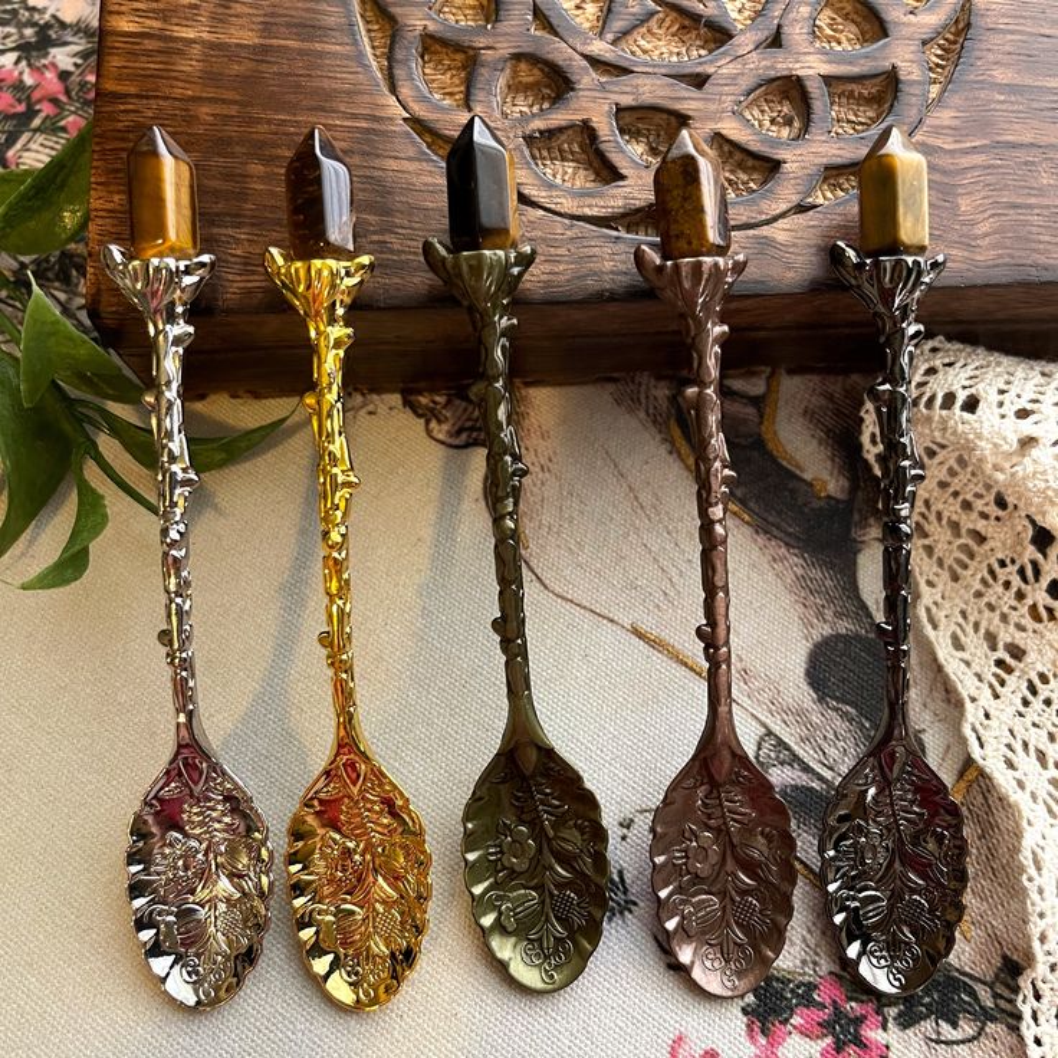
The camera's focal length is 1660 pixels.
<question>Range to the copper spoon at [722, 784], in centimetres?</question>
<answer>~24.4 centimetres</answer>
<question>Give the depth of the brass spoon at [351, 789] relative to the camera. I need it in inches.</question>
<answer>~9.5 inches</answer>
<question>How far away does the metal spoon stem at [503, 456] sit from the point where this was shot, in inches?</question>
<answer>~9.3 inches</answer>
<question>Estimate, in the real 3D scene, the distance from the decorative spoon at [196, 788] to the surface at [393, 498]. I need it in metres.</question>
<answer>~0.057 metres</answer>
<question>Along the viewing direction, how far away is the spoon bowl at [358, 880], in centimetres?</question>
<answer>~24.0 centimetres</answer>
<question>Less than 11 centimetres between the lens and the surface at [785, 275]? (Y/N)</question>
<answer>N</answer>
